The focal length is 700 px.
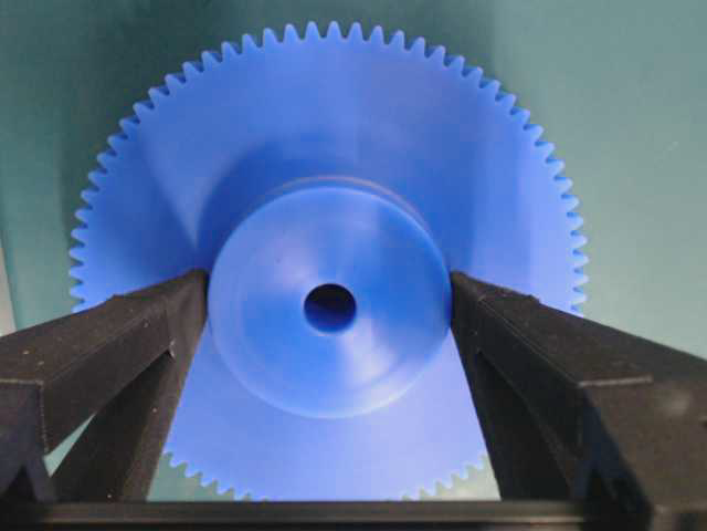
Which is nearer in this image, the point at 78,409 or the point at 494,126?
the point at 78,409

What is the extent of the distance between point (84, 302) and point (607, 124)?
0.431ft

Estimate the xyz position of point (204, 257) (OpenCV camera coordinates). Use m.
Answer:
(-0.032, -0.001, 0.165)

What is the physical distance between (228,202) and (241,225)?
0.47 inches

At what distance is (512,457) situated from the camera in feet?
0.421

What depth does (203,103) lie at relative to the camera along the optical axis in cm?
15.4

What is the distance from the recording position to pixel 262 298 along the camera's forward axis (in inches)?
6.15

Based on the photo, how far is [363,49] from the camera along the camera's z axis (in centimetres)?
15.2

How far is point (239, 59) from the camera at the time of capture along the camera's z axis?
0.499 ft

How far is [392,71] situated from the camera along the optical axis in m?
0.153

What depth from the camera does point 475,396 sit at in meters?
0.144

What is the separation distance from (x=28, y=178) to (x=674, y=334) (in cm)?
17.2

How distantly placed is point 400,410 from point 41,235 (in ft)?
0.334

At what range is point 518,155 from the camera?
0.160 metres

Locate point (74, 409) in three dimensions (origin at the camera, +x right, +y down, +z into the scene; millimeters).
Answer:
(-39, 22, 104)

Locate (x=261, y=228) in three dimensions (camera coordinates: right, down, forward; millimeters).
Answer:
(-17, -7, 151)

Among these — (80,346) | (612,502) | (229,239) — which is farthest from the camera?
(229,239)

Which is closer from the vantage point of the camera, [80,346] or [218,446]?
[80,346]

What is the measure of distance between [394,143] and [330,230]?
0.083 feet

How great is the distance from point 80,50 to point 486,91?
96 mm

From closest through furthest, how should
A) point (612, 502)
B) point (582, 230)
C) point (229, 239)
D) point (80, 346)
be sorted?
point (612, 502)
point (80, 346)
point (229, 239)
point (582, 230)

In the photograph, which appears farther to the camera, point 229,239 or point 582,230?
point 582,230

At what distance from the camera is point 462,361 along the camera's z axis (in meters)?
0.153
